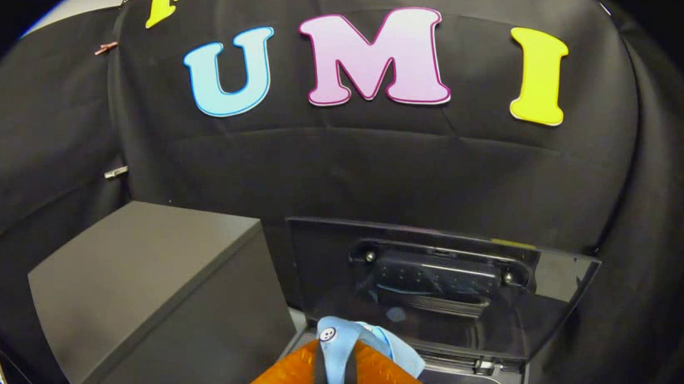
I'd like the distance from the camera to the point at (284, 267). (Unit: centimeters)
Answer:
97.0 cm
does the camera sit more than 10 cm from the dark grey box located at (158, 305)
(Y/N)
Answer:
Y
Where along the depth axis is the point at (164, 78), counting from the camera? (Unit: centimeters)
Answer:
71.4 cm
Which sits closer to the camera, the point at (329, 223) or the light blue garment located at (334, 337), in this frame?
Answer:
the light blue garment located at (334, 337)
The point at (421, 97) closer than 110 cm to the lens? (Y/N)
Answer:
Y
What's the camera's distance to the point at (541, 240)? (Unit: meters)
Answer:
0.660 m
